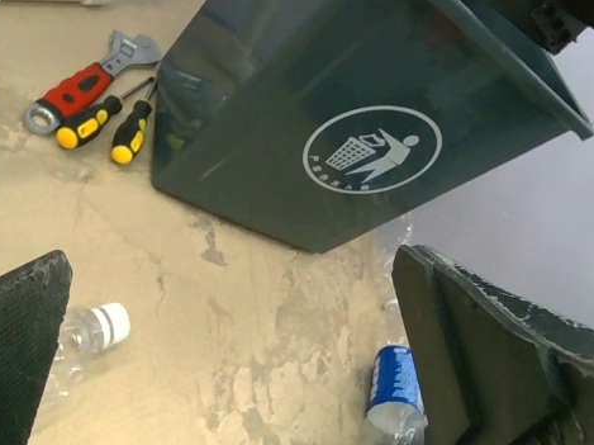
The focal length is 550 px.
- Give the distance from the end effector fingertips to the bin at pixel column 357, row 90. No need to be exact. Don't use digits.
- Thirty-three centimetres
- Give the distance from the end effector fingertips to the white cap at pixel column 110, row 313. No need to be exact. Don't use digits.
- Twenty-nine centimetres
